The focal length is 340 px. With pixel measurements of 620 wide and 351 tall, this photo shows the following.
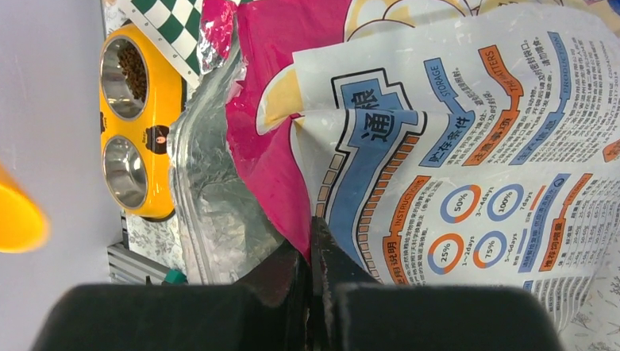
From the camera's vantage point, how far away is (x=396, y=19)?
17.2 cm

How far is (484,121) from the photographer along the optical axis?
7.17 inches

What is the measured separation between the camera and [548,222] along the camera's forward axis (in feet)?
0.764

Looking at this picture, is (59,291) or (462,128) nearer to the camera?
(462,128)

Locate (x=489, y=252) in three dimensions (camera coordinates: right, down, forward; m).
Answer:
(0.112, 0.048, 0.211)

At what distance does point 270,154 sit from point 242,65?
59 mm

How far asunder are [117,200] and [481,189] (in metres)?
0.657

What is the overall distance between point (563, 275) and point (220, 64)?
0.279 meters

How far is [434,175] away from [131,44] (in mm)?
588

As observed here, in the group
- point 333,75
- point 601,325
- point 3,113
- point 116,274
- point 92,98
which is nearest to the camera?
point 333,75

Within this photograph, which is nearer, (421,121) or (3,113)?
(421,121)

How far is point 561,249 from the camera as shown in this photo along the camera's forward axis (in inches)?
9.66

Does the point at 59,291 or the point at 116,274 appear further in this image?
the point at 116,274

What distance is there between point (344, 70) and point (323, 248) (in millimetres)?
93

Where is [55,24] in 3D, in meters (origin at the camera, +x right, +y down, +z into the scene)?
(-0.488, -0.290, 0.658)

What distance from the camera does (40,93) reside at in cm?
65.6

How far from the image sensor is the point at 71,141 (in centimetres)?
71.5

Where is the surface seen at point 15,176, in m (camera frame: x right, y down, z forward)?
(-0.556, 0.002, 0.644)

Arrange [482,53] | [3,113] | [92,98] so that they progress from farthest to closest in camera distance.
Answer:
[92,98]
[3,113]
[482,53]

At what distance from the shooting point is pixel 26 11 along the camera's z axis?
62.0 centimetres

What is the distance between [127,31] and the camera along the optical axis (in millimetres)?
562

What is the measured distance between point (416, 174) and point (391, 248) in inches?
1.61

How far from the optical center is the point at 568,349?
0.356m
